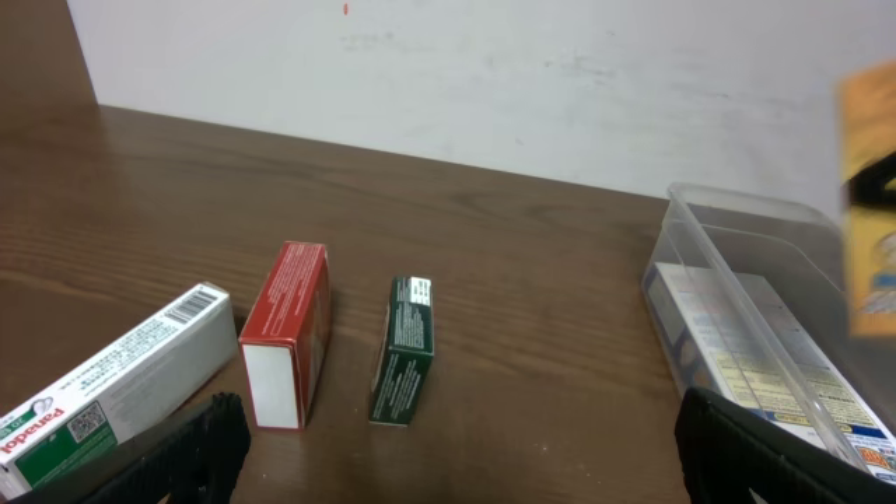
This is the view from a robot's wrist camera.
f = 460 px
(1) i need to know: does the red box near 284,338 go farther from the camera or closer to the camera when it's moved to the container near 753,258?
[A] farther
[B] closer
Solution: A
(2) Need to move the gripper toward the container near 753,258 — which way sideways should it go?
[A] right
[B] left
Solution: A
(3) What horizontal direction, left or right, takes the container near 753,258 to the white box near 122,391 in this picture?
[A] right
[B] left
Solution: B
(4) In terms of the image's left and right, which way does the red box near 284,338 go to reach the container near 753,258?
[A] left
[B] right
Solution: B
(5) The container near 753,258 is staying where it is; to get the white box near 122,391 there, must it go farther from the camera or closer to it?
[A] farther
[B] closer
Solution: A
